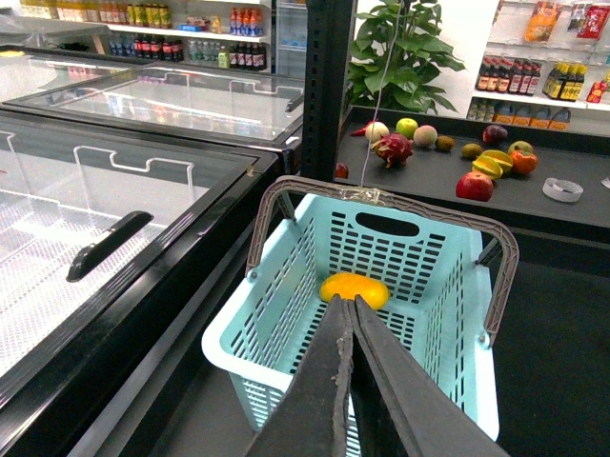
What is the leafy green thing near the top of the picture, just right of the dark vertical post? It's a plant with big green leaves.
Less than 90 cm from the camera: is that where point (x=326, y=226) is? yes
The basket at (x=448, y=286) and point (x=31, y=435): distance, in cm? 55.4 cm
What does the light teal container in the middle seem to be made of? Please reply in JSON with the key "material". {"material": "plastic"}
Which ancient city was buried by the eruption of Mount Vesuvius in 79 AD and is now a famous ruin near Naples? Pompeii
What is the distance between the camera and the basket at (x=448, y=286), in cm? 60.7 cm
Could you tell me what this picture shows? A light teal basket with a yellow-orange fruit inside sits in a shop-like setting, with assorted fruit on a dark counter, glass-topped display cases and shelves of bottles behind it.
